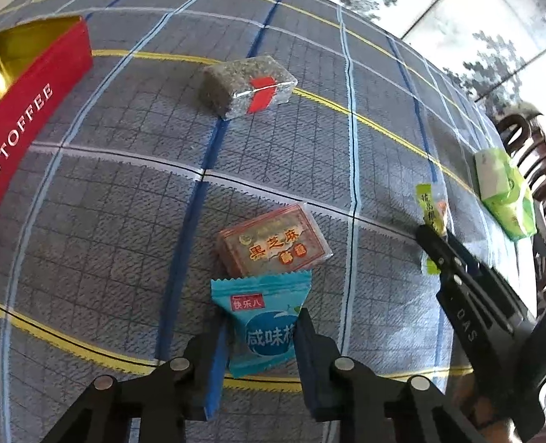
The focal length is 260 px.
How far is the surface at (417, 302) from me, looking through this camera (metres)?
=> Approximately 0.170 m
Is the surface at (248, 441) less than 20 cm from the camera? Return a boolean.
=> True
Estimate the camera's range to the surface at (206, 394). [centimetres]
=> Approximately 6.1 cm
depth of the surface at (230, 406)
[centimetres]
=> Approximately 10.7 cm
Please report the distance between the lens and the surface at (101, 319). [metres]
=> Approximately 0.101 m
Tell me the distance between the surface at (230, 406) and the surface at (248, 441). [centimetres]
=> Approximately 2.6 cm
